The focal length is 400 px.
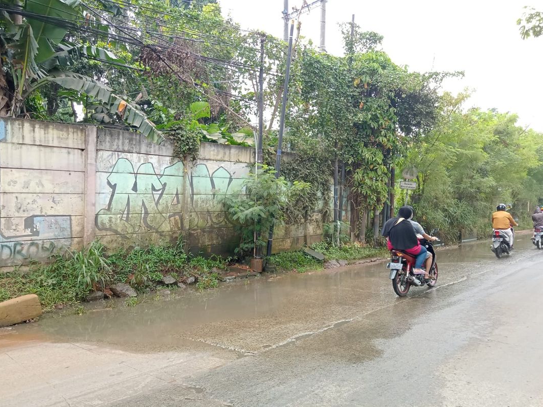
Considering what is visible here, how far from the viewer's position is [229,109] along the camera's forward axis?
10926mm

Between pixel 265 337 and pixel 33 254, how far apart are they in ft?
14.0

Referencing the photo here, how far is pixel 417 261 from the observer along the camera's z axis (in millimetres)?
7555

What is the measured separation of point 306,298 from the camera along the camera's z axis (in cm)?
748

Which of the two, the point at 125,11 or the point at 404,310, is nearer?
the point at 404,310

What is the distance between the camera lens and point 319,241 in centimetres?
1207

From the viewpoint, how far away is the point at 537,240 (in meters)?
14.3

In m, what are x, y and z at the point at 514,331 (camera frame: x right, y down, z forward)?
(3.25, 1.72, 5.37)

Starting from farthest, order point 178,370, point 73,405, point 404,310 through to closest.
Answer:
point 404,310, point 178,370, point 73,405

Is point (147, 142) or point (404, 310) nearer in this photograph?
point (404, 310)

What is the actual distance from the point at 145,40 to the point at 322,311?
7983 millimetres

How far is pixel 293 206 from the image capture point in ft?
36.2

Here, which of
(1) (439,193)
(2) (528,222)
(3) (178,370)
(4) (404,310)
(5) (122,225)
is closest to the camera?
(3) (178,370)

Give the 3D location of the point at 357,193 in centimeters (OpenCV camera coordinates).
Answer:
(276, -34, 1287)

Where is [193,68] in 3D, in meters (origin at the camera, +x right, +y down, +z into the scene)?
(-2.00, -3.47, 10.31)

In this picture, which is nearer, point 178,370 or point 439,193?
point 178,370

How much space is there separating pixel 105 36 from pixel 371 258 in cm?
918

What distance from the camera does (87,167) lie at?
7.30 m

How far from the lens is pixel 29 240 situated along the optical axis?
21.9 ft

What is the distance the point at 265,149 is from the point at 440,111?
6670 millimetres

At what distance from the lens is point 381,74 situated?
11908mm

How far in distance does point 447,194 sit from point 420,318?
10.8m

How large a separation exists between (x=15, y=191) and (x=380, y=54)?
10.6 m
